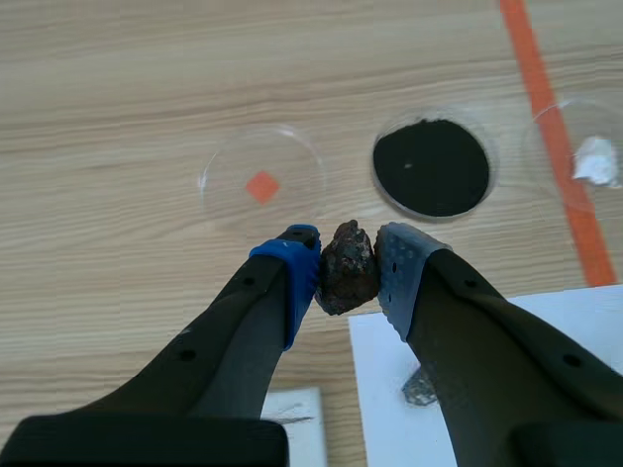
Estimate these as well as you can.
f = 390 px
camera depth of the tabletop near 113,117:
31.2 cm.
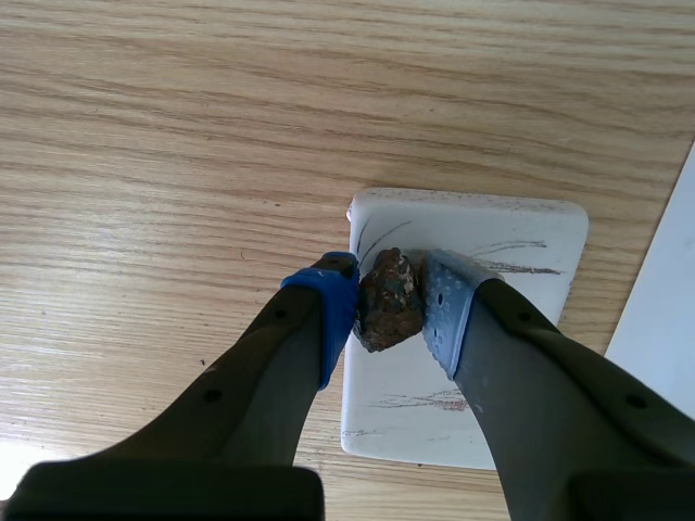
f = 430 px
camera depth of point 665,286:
13.0 cm.
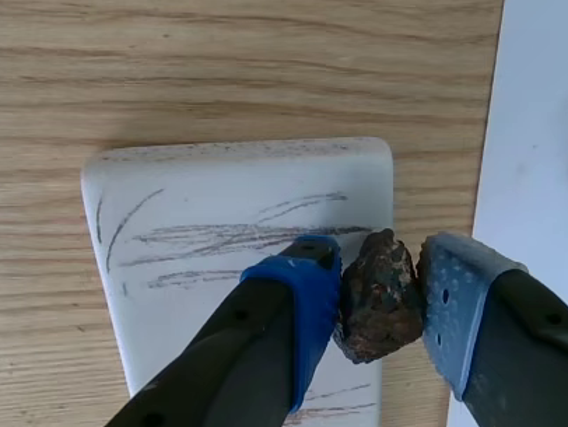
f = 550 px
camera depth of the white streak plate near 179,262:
11.7 cm.
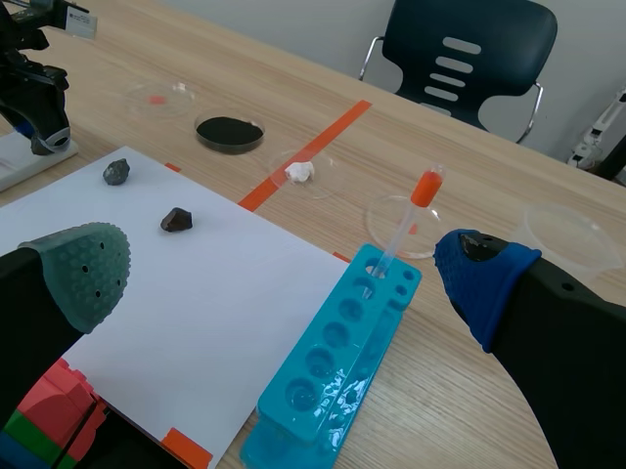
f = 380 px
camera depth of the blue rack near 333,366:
22.6 cm.
